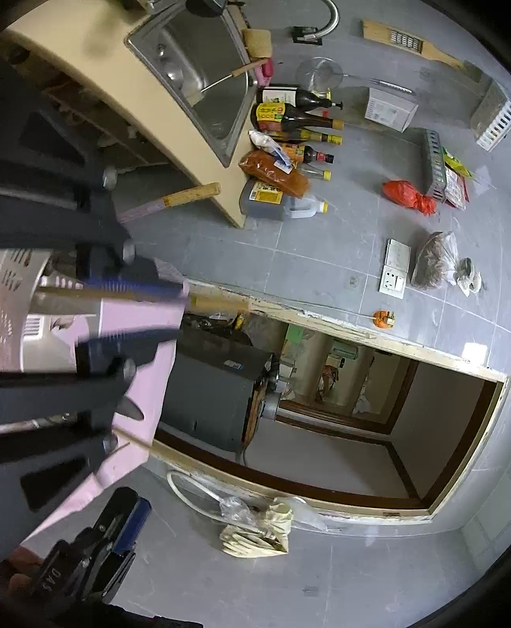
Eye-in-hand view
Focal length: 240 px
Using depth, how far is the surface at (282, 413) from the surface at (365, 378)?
0.77 m
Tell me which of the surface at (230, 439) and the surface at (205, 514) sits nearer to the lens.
The surface at (205, 514)
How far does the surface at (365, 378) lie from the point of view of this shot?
1.79 m
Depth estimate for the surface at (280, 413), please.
1.88 m
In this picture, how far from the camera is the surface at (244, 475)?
0.84 m
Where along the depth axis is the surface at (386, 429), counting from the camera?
1.66 m
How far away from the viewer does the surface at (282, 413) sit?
1.89 m
